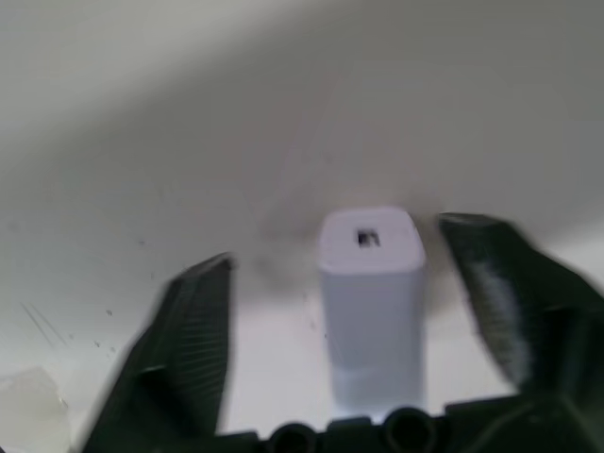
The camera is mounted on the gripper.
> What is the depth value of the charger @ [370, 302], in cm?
Estimated at 8.6 centimeters.
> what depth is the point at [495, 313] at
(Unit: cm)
I'd estimate 8.0 centimeters.
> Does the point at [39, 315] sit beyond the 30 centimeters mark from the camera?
no
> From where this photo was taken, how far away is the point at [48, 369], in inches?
The depth is 6.9 inches.
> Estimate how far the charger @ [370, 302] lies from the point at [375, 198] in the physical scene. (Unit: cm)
That's roughly 3.3 centimeters.
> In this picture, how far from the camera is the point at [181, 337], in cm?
About 7.1 centimeters from the camera.
